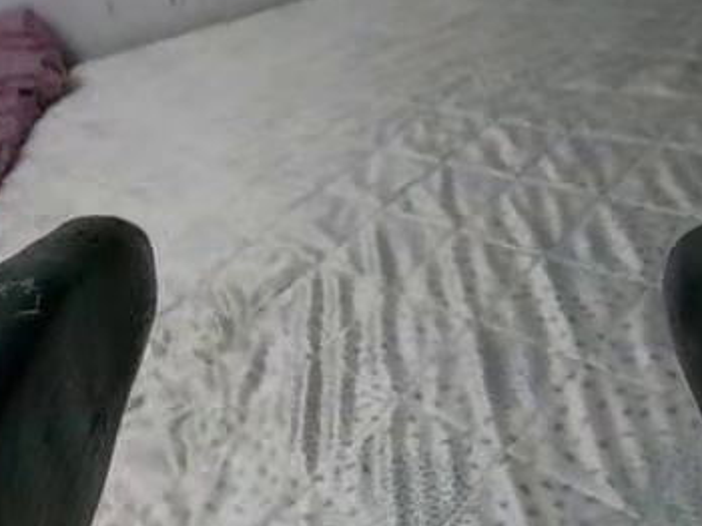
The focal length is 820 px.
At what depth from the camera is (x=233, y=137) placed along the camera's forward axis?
1.03m

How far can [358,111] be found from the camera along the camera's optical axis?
3.251 feet

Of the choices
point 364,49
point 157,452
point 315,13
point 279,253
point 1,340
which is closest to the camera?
point 1,340

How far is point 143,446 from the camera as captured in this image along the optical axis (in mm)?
654

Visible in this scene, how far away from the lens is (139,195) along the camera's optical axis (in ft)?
3.23

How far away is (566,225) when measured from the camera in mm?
713

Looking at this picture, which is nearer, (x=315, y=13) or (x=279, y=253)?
(x=279, y=253)

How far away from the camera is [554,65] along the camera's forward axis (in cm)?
94.2

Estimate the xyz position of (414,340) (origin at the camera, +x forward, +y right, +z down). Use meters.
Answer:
(0.657, 0.050, 0.061)

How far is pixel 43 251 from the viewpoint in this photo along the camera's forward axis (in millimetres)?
83

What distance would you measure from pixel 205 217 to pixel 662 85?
0.51 meters

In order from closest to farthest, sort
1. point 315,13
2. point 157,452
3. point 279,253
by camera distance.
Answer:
point 157,452 < point 279,253 < point 315,13

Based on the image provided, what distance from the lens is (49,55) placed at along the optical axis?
135.1 centimetres

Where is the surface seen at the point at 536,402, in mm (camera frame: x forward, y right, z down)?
(575, 129, 97)

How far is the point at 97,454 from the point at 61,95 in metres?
1.35

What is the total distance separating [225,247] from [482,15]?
1.739 feet

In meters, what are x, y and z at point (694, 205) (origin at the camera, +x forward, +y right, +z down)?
(0.688, 0.292, -0.049)

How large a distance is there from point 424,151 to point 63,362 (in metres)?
0.82

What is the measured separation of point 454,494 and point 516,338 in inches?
5.62

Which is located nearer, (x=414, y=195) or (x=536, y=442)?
(x=536, y=442)

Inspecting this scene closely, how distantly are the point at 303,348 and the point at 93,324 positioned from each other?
1.990ft

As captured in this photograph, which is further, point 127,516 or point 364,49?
point 364,49

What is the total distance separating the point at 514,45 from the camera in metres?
1.01
